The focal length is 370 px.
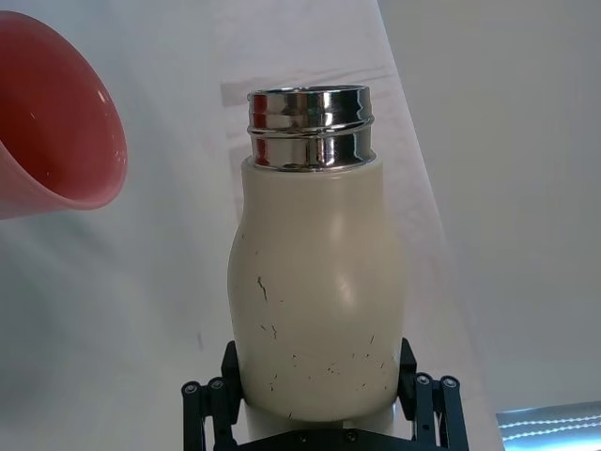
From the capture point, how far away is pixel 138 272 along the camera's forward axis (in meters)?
0.293

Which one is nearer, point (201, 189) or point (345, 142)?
point (345, 142)

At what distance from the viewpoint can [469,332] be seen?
0.521 metres

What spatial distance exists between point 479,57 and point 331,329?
699mm

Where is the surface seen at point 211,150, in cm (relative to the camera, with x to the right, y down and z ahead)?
(-13.0, -11.4, 52.2)

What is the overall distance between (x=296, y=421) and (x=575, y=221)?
0.699m

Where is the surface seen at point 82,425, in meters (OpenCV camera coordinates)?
(-0.126, 0.110, 0.207)

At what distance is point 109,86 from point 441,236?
0.474 metres

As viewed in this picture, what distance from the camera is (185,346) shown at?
0.337 meters

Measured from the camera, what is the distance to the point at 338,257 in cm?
11.8

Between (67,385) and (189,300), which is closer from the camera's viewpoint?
(67,385)

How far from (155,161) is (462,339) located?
1.502 ft

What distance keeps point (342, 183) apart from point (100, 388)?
8.27 inches

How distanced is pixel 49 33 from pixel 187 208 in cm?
27.3

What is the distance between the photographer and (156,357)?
0.951ft

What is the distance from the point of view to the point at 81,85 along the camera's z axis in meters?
0.154

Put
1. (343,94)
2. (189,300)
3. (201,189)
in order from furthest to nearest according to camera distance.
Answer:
(201,189) → (189,300) → (343,94)

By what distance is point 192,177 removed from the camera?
44.0cm

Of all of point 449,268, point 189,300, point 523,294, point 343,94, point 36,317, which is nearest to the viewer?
point 343,94

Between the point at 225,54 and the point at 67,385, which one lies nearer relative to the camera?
the point at 67,385

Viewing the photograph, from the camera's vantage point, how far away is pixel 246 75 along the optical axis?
27.31 inches

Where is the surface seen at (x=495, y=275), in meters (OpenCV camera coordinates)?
(0.351, 0.081, 0.674)

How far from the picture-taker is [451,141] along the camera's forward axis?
65.7 centimetres
